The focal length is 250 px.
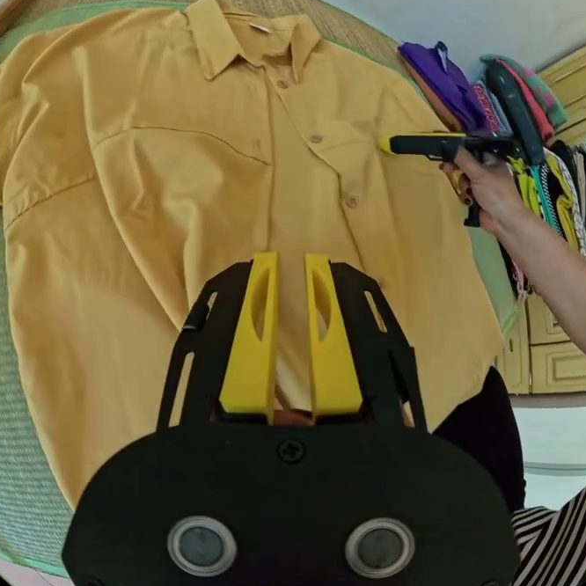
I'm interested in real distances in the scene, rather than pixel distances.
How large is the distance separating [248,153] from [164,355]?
8.01 inches

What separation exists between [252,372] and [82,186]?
0.669ft

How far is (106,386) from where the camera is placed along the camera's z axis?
14.6 cm

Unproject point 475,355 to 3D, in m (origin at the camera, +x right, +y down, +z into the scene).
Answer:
(0.330, 0.123, 0.375)

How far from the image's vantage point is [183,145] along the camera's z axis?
0.568 feet

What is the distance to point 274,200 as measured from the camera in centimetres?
23.3

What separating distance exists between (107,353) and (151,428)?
0.065 metres

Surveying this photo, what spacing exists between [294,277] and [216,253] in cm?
7.6

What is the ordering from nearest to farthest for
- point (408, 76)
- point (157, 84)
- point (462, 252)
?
point (157, 84) < point (462, 252) < point (408, 76)

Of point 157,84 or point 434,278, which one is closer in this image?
point 157,84

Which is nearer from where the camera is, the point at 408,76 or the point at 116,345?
the point at 116,345

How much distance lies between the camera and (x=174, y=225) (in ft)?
0.588

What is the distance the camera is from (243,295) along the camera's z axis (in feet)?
0.316

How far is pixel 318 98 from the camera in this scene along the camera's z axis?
11.16 inches

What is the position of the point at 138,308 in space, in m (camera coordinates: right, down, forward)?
(-0.115, 0.014, 0.164)

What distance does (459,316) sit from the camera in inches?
14.21

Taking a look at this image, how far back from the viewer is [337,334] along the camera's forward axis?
3.26 inches

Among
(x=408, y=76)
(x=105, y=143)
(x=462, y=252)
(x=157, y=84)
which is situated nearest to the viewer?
(x=105, y=143)

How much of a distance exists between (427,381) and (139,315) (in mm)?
342

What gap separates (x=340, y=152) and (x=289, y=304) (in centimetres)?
21.2

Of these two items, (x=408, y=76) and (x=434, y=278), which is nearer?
(x=434, y=278)

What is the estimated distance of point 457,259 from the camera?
14.95 inches

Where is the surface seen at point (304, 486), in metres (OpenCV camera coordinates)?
(0.003, 0.042, 0.045)
